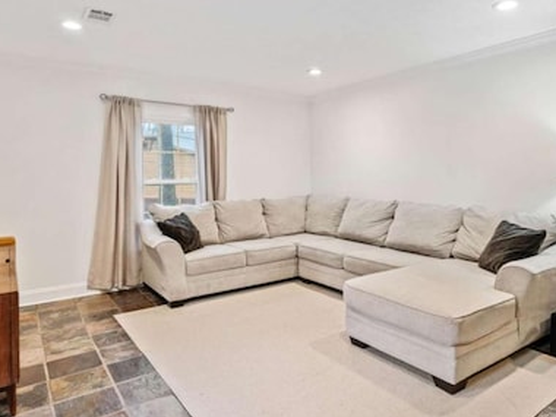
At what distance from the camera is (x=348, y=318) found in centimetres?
299

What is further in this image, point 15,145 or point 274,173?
point 274,173

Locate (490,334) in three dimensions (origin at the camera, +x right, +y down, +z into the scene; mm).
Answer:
(1302, 760, 2469)

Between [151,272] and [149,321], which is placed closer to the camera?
[149,321]

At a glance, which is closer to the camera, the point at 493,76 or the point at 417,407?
the point at 417,407

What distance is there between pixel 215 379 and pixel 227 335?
0.64 meters

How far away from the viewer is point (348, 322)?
9.80ft

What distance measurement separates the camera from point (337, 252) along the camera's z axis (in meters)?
4.13

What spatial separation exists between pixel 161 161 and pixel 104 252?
46.4 inches

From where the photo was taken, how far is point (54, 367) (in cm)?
293

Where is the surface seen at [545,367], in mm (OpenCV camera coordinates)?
(1715, 1015, 2582)

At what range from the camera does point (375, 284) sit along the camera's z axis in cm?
285

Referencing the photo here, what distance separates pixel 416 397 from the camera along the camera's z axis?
7.67 feet

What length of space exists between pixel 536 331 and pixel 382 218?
1.91 m

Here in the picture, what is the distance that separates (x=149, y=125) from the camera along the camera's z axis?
15.9ft

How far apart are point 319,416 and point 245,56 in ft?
10.3

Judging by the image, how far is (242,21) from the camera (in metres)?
3.00

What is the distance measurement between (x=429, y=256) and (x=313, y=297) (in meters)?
1.18

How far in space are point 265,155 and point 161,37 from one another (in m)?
2.46

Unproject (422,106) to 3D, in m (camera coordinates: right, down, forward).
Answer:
(1.58, -1.13, 4.29)

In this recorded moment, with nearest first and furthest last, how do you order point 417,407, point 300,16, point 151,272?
point 417,407
point 300,16
point 151,272

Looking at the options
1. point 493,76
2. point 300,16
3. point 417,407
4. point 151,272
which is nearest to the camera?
point 417,407

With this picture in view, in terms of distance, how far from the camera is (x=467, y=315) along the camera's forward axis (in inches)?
90.7
